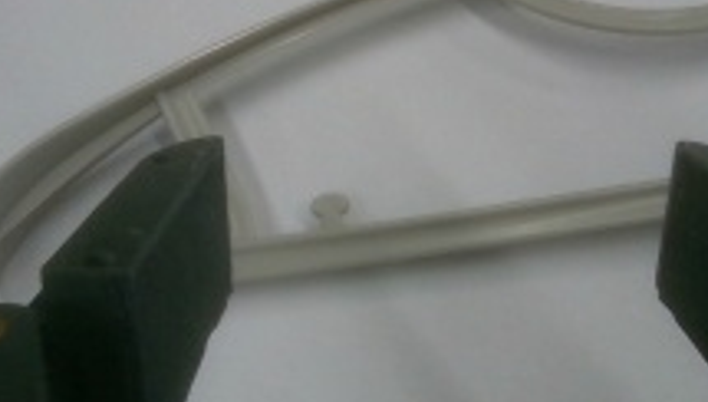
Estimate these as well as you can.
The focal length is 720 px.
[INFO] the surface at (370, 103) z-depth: 21 cm
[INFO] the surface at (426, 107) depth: 21 cm
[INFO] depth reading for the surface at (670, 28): 20 cm
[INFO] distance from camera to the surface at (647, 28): 20 cm
